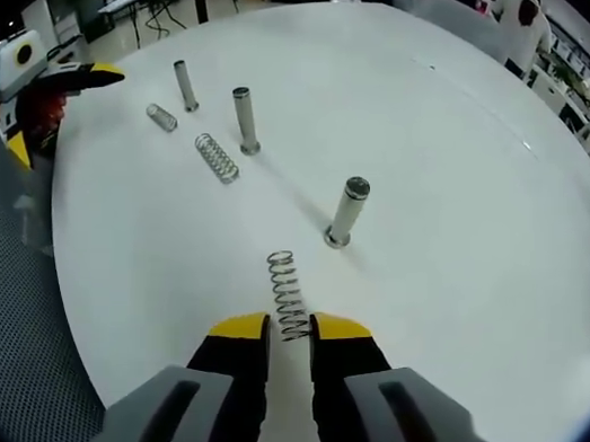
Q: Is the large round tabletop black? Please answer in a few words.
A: No, it is white.
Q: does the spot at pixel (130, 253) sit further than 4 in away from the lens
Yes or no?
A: yes
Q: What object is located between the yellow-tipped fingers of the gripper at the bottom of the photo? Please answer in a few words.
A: A coiled metal spring
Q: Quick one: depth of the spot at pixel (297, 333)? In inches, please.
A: approximately 5.0 in
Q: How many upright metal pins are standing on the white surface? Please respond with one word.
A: Three
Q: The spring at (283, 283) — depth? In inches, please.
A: approximately 5.5 in
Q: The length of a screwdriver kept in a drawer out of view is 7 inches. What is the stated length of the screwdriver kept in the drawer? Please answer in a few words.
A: 7 inches
